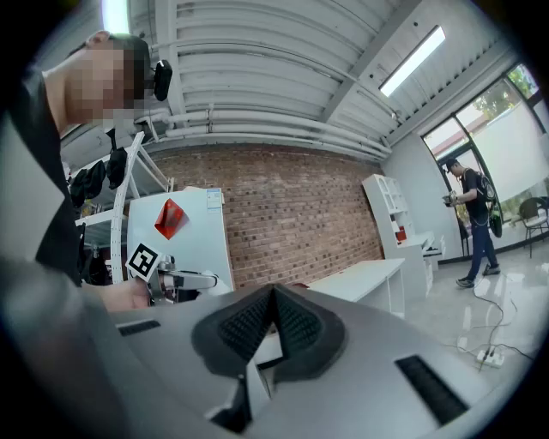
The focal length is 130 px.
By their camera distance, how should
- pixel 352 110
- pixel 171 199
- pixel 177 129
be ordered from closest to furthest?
pixel 171 199
pixel 177 129
pixel 352 110

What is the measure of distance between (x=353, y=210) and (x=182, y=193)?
1968mm

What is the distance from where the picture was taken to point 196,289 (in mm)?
244

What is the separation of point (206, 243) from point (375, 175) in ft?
7.54

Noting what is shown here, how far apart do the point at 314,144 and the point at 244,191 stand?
1370 mm

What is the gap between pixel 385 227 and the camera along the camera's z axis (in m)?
1.59

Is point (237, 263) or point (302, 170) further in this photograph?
point (302, 170)

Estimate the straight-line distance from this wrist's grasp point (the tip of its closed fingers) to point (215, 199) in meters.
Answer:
0.60

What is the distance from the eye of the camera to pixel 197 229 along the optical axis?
1.766 feet

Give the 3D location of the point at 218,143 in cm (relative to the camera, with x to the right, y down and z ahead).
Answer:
(-72.8, -95.5, 139.0)

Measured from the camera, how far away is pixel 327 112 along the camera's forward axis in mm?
1445

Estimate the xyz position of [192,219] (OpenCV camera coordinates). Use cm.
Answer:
(-39.4, -0.6, 54.3)

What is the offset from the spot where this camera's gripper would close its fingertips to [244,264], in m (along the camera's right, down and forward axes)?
(-0.291, 0.349, 1.016)

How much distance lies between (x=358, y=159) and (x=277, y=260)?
2479 millimetres

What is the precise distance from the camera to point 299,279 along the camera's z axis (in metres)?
1.23

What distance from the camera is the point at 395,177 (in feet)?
7.26

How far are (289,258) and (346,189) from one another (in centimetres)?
136.4

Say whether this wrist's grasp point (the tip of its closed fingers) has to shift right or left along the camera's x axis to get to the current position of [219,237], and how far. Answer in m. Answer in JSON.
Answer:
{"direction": "left", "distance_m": 0.257}

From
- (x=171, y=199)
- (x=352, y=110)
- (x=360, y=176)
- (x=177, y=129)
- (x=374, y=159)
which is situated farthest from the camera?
(x=374, y=159)

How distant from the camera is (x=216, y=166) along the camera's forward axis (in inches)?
51.18

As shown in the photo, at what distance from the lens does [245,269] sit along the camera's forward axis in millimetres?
1114

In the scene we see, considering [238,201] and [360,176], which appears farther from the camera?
[360,176]

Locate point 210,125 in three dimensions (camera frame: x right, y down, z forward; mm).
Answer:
(-707, -1012, 1110)

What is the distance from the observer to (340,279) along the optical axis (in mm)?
1107

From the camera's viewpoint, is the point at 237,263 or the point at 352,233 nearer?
the point at 237,263

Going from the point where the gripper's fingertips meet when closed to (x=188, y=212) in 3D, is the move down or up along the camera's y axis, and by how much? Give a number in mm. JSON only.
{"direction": "up", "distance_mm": 92}

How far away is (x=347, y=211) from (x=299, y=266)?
1.04m
